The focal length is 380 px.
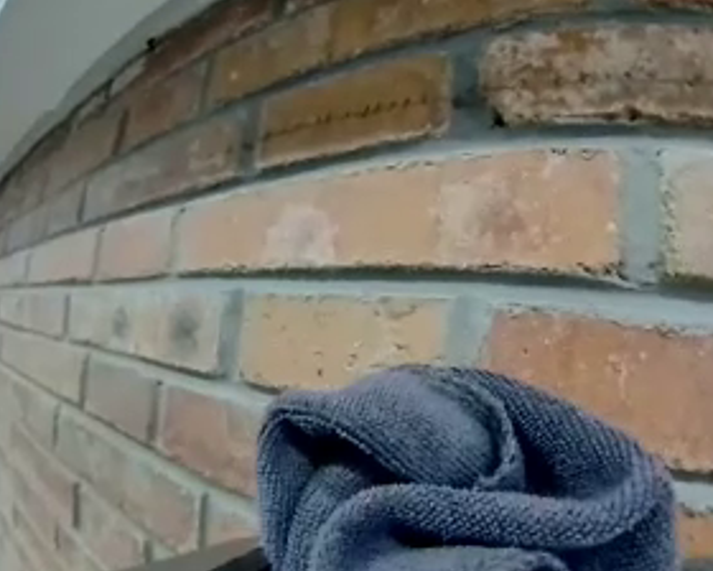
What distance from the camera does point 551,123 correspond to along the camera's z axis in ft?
0.453

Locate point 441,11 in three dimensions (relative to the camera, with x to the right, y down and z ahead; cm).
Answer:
(4.2, -13.2, 17.0)

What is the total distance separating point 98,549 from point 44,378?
0.652 feet

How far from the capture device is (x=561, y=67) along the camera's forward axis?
13.9cm

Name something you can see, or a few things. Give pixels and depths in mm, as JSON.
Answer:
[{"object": "cloth", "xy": [464, 505], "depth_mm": 72}]

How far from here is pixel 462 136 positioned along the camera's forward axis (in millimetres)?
155

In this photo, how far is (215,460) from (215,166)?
0.175m

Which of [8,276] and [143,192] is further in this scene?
[8,276]

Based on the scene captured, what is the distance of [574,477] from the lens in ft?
0.273

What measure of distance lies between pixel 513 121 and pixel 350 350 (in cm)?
11.3

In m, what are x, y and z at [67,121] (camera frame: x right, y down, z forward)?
(-0.370, -0.231, 0.421)

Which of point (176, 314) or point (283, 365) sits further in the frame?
point (176, 314)

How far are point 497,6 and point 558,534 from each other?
20.0cm

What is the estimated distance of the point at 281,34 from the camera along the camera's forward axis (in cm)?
22.4

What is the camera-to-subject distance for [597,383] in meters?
0.114

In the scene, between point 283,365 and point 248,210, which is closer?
point 283,365

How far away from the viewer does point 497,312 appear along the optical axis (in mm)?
135

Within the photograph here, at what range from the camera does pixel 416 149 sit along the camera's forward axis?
164mm
